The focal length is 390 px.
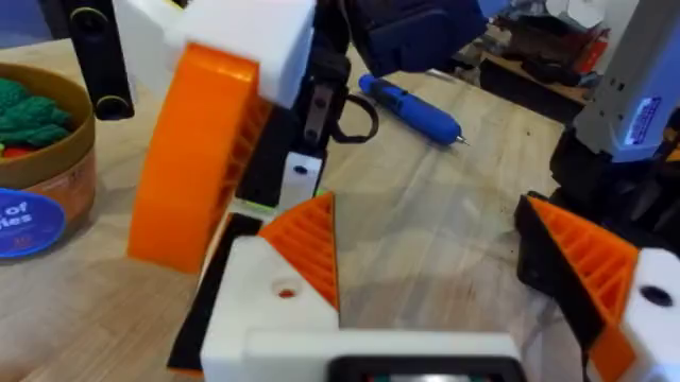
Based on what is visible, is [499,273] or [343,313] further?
[499,273]

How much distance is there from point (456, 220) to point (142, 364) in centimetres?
36.4

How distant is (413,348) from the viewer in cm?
10.0

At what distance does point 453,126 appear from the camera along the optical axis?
60.3 centimetres

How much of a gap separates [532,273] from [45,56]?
2.198ft

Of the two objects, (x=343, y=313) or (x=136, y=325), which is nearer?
(x=136, y=325)

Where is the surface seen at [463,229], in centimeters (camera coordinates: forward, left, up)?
(46.8, -15.3, -4.2)

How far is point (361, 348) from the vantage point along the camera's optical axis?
105 mm

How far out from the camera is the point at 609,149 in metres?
0.38

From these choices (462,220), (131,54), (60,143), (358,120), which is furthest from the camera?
(358,120)

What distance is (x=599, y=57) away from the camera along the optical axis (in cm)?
173.8

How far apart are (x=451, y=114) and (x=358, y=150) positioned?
0.939 feet

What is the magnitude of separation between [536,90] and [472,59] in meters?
0.38

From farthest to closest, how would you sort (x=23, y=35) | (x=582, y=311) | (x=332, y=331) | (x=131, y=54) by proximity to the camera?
(x=23, y=35)
(x=131, y=54)
(x=582, y=311)
(x=332, y=331)

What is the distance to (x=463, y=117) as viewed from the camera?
74.6 centimetres

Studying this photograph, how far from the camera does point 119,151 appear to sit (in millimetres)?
415

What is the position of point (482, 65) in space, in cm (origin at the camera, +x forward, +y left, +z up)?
(160.3, -60.3, 53.7)

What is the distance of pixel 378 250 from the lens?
402mm

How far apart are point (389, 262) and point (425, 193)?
148mm

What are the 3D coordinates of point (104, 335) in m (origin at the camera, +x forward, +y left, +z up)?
(0.266, 0.160, -0.097)

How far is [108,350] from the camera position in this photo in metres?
0.26

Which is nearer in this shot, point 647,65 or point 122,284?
point 122,284
